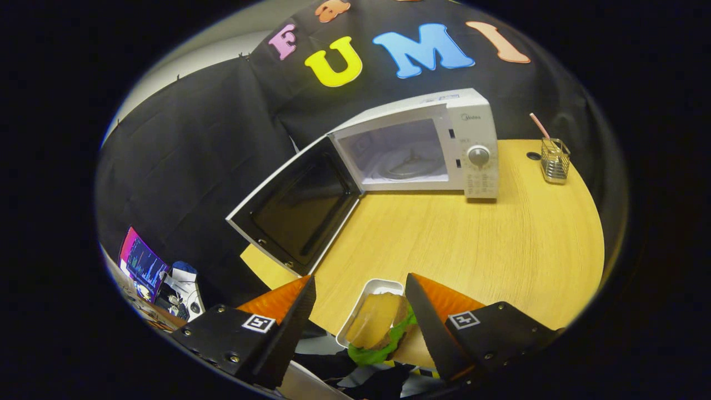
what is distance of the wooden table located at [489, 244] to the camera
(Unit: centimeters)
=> 26.8
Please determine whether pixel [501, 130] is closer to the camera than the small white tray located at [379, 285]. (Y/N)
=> N
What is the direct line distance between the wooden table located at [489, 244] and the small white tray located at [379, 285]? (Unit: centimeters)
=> 22.1
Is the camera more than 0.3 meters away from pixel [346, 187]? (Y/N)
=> Y
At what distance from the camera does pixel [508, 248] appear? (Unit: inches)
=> 9.4
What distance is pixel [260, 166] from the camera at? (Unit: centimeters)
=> 100.6
